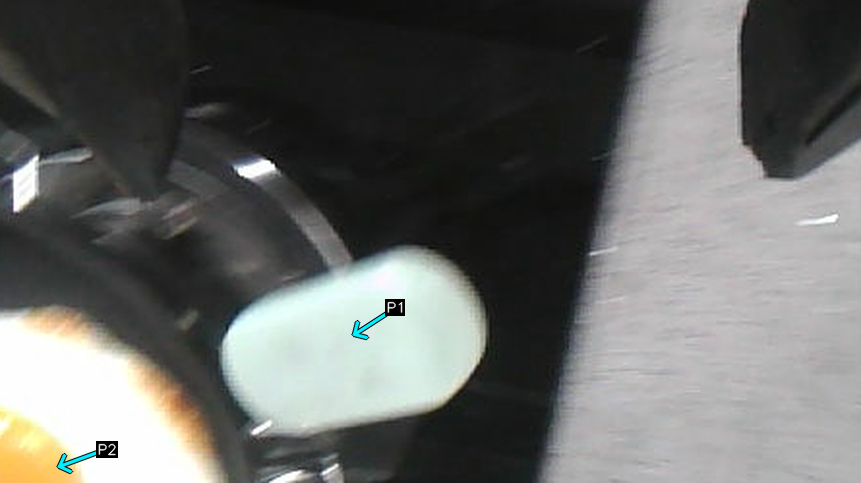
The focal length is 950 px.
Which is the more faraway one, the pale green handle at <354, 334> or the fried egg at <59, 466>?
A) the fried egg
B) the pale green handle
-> A
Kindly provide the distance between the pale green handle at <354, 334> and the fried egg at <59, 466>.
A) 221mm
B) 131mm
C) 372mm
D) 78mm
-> B
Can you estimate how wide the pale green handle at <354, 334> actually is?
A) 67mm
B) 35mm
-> B
